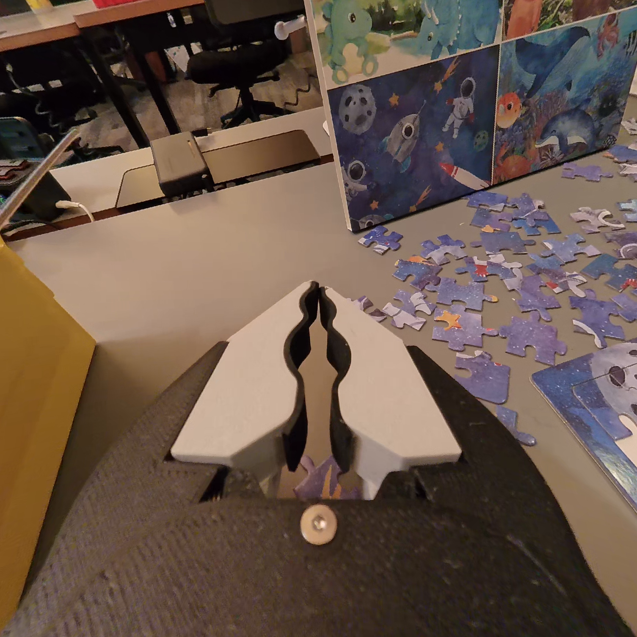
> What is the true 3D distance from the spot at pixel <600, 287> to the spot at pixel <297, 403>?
25.3 cm
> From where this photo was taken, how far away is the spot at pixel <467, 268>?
24.2 cm
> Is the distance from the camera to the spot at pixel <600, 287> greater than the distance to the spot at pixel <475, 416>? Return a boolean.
True
